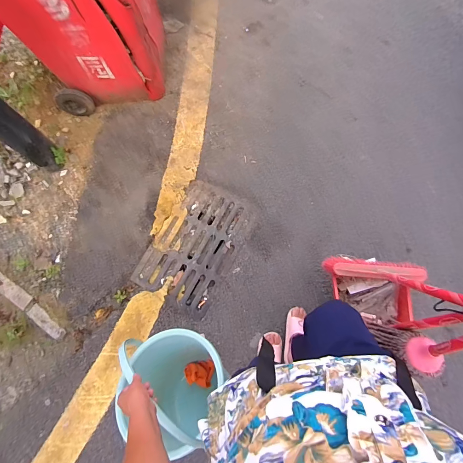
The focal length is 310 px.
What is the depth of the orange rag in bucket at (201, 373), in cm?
110.0
